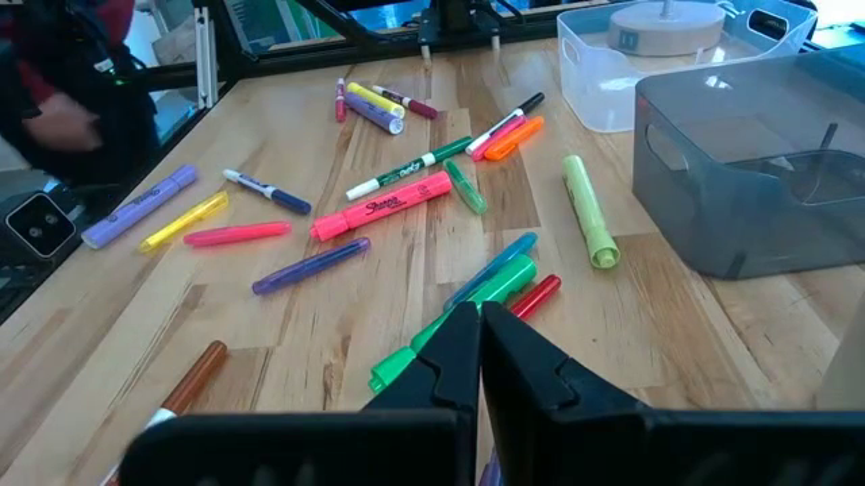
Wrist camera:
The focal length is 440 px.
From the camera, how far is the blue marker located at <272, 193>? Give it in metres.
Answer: 0.398
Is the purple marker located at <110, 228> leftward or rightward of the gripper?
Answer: left
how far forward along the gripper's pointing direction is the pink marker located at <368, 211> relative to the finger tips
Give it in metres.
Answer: 0.241
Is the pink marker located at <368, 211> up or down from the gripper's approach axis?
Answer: down
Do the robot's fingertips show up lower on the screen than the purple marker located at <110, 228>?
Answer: yes
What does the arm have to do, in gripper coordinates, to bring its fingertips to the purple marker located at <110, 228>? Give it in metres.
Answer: 0.303 left, 0.066 down and 0.265 forward
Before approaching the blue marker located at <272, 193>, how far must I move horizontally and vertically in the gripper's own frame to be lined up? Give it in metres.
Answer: 0.166 left and 0.041 down
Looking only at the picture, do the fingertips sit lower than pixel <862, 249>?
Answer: yes
